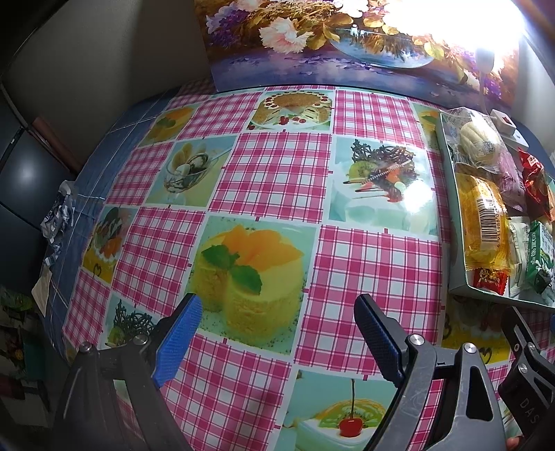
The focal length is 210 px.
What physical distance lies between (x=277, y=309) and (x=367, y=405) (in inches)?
4.60

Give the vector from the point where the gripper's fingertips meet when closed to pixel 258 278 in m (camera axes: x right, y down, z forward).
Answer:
(-0.016, 0.001, 0.054)

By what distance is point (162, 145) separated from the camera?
30.7cm

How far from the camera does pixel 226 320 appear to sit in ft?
0.573

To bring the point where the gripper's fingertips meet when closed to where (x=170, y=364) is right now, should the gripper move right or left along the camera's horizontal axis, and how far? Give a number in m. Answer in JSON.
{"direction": "left", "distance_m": 0.043}

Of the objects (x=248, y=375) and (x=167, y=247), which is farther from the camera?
(x=167, y=247)

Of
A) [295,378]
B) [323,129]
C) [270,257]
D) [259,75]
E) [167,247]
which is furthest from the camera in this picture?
[259,75]

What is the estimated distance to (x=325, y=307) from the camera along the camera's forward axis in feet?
0.536

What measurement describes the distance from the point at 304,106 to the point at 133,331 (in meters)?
0.374

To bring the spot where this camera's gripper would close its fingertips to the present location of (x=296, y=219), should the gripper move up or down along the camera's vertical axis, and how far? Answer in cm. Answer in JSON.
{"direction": "up", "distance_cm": 5.2}

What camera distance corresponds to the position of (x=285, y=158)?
0.766 feet

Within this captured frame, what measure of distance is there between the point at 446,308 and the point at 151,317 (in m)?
0.292

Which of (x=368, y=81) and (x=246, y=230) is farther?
(x=368, y=81)

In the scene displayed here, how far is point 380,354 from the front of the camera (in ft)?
0.243

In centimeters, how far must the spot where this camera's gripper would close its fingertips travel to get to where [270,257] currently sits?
6.2

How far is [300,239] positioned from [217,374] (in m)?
0.145

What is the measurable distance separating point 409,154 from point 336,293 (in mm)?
186

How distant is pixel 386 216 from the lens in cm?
18.2

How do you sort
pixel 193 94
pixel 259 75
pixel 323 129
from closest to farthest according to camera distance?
pixel 323 129, pixel 259 75, pixel 193 94

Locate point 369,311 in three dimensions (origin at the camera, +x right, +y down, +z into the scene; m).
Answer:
(0.045, 0.035, 0.091)

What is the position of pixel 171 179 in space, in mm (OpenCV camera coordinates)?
(-147, -82, 263)

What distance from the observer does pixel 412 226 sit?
17.3cm

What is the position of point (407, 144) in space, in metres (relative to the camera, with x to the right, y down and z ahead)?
(0.161, -0.115, 0.209)

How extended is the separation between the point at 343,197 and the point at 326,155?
6.1 cm

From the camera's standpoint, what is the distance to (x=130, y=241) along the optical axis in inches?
9.32

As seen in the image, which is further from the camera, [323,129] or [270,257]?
[323,129]

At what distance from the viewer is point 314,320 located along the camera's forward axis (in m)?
0.161
